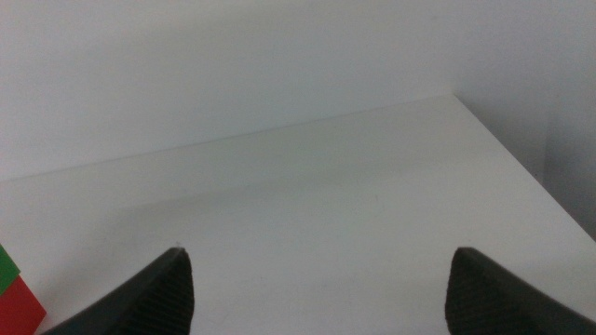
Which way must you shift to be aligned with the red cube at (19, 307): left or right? left
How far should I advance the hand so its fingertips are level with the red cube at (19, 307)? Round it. about 7 inches
